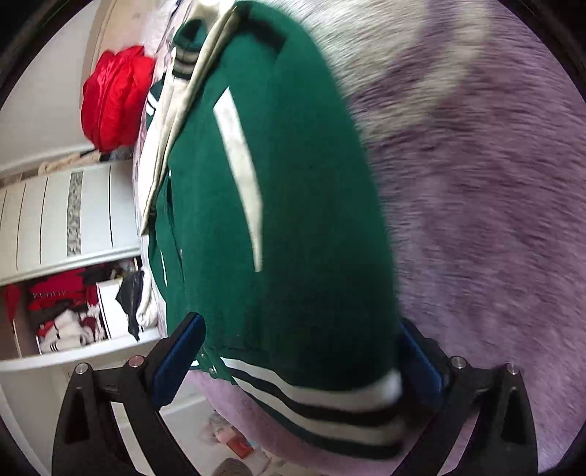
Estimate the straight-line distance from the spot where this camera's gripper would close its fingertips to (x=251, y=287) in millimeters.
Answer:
41

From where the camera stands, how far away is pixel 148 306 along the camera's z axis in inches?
32.20

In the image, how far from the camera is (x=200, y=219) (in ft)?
0.646

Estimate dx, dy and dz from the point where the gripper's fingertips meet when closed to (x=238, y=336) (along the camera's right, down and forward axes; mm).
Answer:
(-43, 38, 42)

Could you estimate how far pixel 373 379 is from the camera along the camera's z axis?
0.090m

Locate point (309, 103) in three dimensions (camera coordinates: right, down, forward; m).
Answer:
(0.009, -0.074, 0.100)

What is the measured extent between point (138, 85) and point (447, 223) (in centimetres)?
119.8

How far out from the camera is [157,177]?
315mm

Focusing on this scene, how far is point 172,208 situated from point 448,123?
334mm

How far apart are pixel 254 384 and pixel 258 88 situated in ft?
0.765

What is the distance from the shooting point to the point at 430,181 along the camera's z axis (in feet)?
0.243

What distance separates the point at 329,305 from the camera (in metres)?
0.103

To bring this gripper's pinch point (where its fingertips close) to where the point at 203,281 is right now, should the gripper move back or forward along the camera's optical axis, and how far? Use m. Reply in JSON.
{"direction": "forward", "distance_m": 0.070}

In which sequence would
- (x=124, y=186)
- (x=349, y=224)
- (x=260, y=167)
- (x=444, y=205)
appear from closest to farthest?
(x=444, y=205)
(x=349, y=224)
(x=260, y=167)
(x=124, y=186)

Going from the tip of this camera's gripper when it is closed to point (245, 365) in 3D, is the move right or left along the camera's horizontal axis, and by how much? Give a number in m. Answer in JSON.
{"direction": "left", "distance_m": 0.039}

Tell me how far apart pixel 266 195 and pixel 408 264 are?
0.278 ft

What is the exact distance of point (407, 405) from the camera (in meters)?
0.079

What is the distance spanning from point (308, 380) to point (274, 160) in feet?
0.412

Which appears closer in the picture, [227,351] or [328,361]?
[328,361]

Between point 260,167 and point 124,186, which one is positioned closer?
point 260,167

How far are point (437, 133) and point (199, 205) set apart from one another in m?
0.196

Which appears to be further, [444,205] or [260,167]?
[260,167]

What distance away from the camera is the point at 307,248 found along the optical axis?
108 millimetres

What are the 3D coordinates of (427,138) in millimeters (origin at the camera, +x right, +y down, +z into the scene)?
(53, -43, 70)

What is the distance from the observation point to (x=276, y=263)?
0.401 feet

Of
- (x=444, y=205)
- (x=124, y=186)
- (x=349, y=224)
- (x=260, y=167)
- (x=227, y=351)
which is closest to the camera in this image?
(x=444, y=205)

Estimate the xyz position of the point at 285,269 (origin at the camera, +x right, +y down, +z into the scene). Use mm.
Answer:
(-4, 12, 118)
